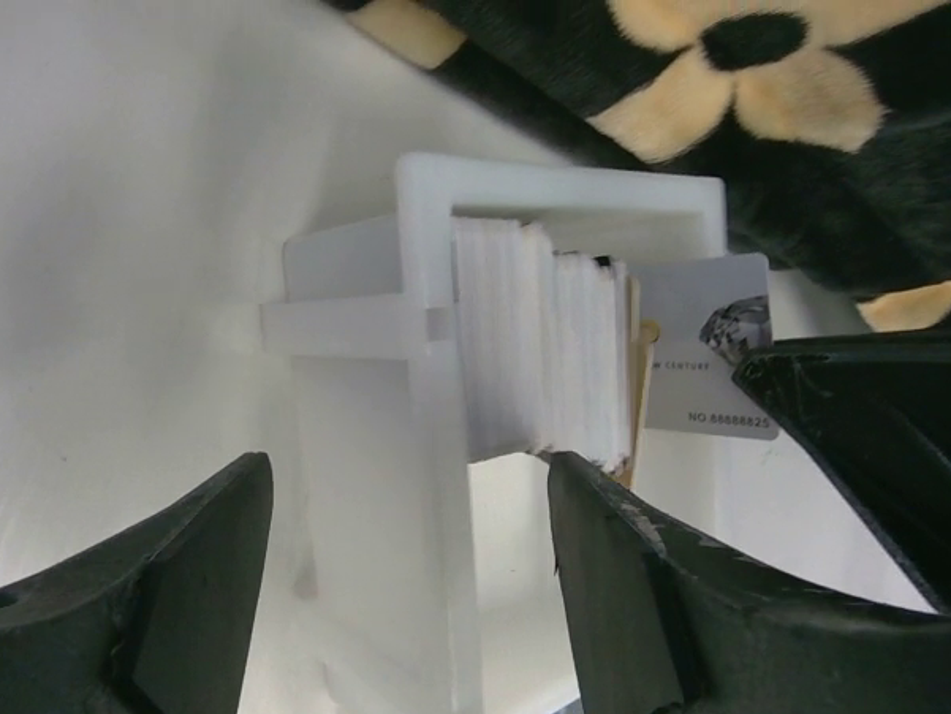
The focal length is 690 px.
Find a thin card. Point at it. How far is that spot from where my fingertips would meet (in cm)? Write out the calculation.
Where the fingertips would meet: pixel (410, 467), depth ~ 14.9 cm
Thin card: pixel (703, 296), depth ~ 19.9 cm
Ahead = object depth - fingertip depth = 19.9 - 14.9 = 5.0 cm
Right of the fingertips ~ 8.5 cm
Down from the fingertips ~ -4.3 cm
Distance = sqrt(ahead**2 + right**2 + down**2) = sqrt(5.0**2 + 8.5**2 + (-4.3)**2) = 10.8 cm
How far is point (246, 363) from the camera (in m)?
0.20
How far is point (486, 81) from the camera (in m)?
0.23
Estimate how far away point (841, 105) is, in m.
0.22
